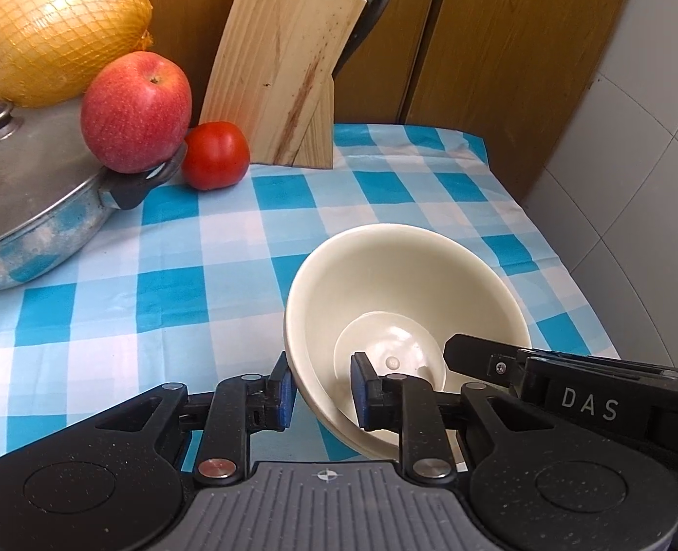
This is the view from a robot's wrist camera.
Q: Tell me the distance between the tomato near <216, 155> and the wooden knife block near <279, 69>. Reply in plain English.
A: About 10.0 centimeters, straight-line.
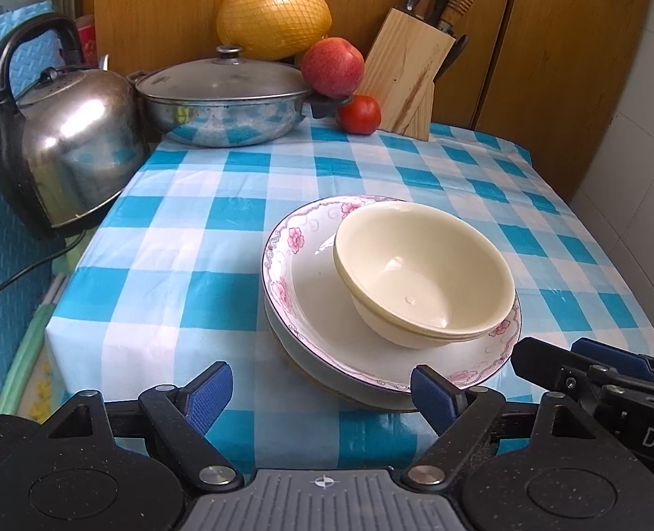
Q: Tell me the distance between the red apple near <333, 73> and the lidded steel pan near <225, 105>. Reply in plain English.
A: About 13.4 centimeters, straight-line.
